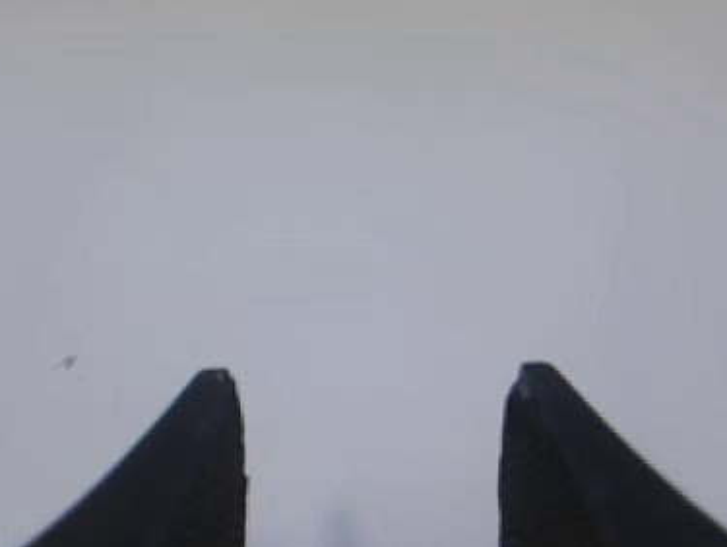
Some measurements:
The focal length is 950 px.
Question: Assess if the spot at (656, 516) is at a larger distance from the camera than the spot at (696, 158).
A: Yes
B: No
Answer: B

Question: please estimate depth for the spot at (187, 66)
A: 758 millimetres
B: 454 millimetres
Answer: B

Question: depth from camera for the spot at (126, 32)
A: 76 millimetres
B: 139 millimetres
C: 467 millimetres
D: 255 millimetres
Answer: C

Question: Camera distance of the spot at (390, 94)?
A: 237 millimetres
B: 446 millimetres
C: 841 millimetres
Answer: B

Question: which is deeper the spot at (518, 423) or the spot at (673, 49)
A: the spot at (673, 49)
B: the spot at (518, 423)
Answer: A

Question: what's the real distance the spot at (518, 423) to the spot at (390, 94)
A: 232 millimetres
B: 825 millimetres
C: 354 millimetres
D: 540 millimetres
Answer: C

